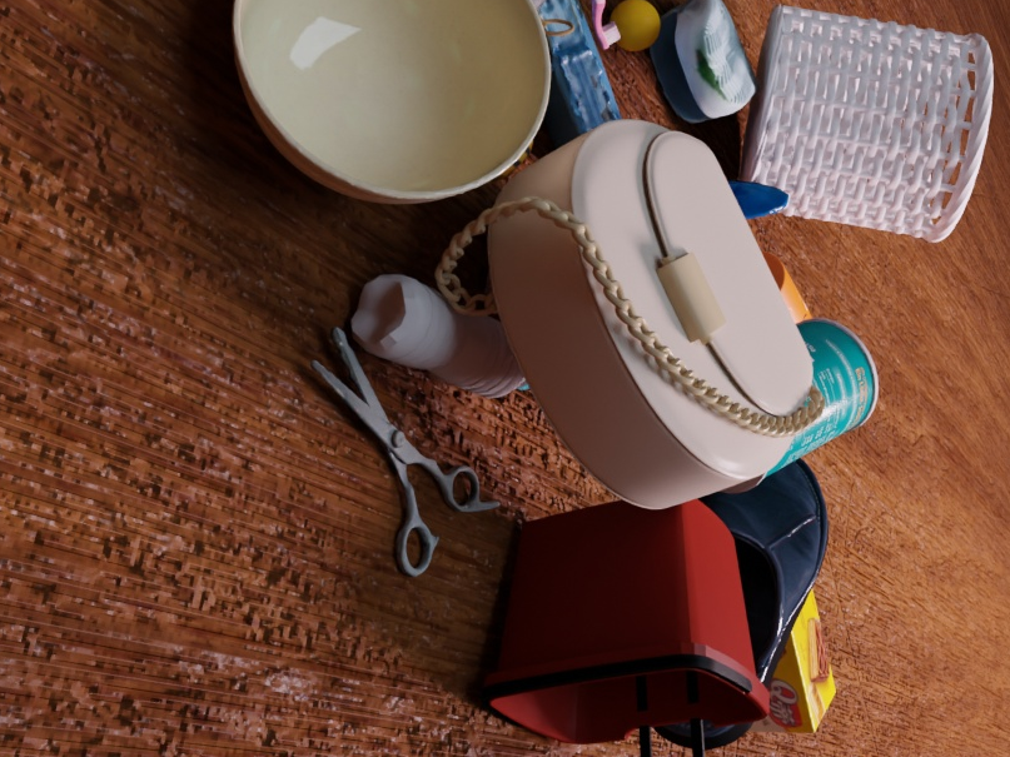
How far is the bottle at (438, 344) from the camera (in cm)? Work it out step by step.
Edge pixels: (351, 318), (526, 385)
Real size ≈ 10.4 cm
Size in pixels = √((526 − 351)² + (385 − 318)²) = 187 px
Focal length ≈ 1150 px
Distance from the camera = focal length × real size ÷ size in pixels = 1150 × 10.4 ÷ 187 = 64.0 cm
